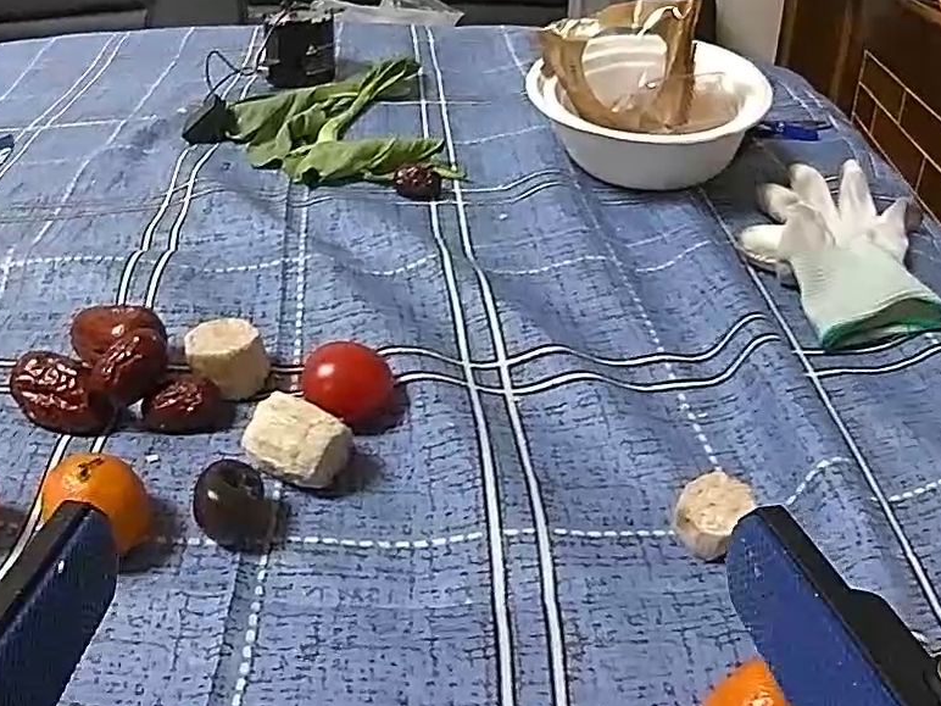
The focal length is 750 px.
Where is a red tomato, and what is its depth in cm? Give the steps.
Pixel: (349, 379)
Edges: (309, 357), (389, 403)
Size in the image = √((389 - 309)² + (403 - 357)²) = 92 px
Actual size ≈ 3.3 cm
Distance = focal length × actual size / size in the image = 750 × 3.3 / 92 = 26.9 cm
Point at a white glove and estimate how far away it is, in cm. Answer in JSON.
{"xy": [848, 245], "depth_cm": 33.0}
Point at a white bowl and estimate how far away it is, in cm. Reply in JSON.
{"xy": [660, 166], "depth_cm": 39.6}
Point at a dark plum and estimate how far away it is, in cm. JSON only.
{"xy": [233, 501], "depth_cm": 21.4}
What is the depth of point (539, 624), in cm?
19.7
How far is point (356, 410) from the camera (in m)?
0.26
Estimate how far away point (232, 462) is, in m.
0.23
